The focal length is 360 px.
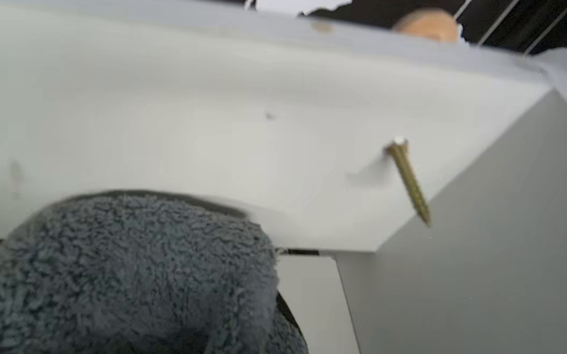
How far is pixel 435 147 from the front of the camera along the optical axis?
11.7 centimetres

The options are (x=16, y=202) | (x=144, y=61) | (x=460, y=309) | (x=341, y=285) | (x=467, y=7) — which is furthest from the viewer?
(x=467, y=7)

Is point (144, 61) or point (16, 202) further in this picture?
point (16, 202)

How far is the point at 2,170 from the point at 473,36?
0.47 metres

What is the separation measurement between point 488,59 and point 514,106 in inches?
0.62

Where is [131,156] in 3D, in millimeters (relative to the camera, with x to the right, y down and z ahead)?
(-41, -5, 91)

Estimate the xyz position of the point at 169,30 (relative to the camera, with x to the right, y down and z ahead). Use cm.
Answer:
(-2.3, -2.7, 6.9)

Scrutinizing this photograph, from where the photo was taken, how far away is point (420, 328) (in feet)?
0.46

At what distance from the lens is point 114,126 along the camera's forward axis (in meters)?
0.08

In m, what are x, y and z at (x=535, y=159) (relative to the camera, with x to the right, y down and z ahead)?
(0.063, -0.004, 0.110)

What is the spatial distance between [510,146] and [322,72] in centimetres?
6.3

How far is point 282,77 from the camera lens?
0.08 meters

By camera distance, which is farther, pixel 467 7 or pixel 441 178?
pixel 467 7

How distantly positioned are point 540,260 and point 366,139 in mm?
51

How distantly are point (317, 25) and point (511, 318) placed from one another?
0.09m

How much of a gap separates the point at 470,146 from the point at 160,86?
3.62 inches

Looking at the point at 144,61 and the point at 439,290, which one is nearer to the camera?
the point at 144,61

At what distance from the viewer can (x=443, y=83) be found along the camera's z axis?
98 mm

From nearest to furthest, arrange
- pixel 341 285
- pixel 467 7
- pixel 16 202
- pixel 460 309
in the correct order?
pixel 16 202 → pixel 460 309 → pixel 341 285 → pixel 467 7

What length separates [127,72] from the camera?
73 mm

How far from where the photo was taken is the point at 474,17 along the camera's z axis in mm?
426

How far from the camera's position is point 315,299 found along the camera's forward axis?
175 millimetres

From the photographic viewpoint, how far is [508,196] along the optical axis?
116 millimetres
